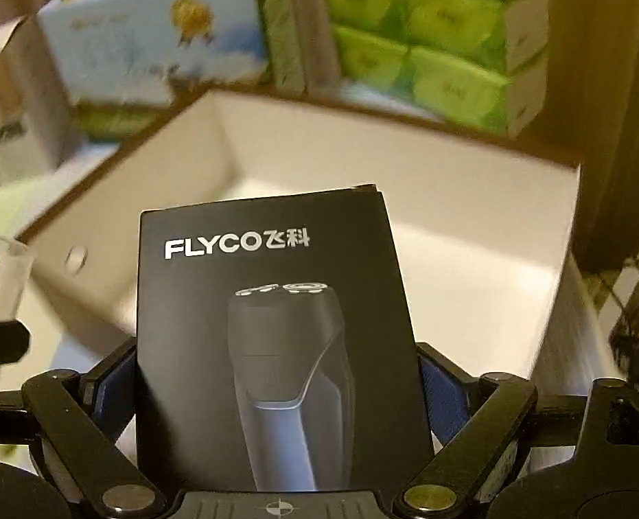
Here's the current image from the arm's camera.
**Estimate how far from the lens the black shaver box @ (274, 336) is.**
12.3 cm

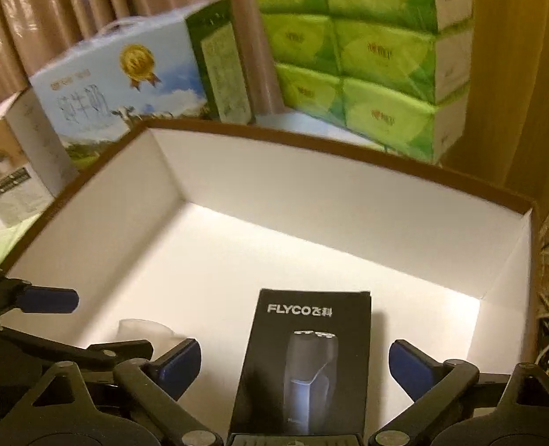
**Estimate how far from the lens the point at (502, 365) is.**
12.3 cm

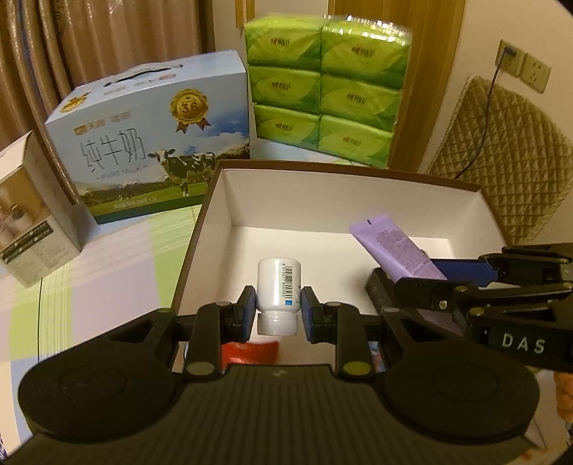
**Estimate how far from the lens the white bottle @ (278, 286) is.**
14.4 cm

